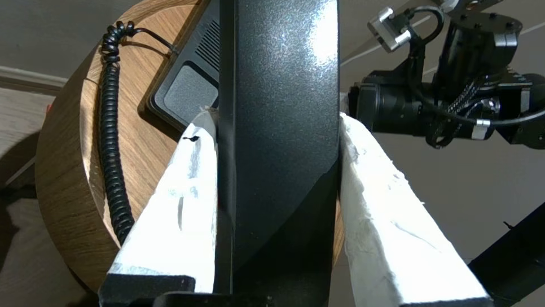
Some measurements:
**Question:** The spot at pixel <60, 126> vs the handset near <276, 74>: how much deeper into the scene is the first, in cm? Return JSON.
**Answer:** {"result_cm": 23.6}

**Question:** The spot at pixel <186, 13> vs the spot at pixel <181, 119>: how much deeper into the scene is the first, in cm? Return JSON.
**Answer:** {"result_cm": 6.9}

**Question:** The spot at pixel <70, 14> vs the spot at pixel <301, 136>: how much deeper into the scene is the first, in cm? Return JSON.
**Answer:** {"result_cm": 50.2}

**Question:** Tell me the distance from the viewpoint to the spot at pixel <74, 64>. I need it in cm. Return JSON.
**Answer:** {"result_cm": 75.3}

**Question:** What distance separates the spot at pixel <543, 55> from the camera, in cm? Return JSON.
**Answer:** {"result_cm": 83.0}

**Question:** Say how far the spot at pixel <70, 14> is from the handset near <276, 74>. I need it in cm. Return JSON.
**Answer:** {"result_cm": 65.1}

